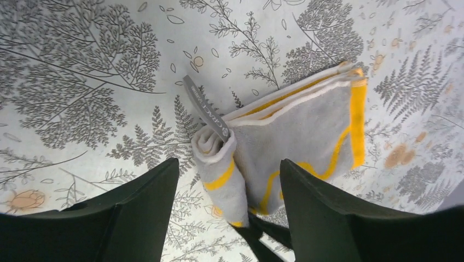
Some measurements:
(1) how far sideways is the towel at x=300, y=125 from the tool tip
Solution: Right by 3 inches
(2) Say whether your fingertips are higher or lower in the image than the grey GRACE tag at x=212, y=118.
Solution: Lower
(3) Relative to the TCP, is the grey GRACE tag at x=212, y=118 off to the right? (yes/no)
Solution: No
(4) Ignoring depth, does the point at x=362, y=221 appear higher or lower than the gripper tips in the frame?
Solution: Lower
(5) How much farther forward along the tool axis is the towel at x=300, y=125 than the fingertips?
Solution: About 3 inches
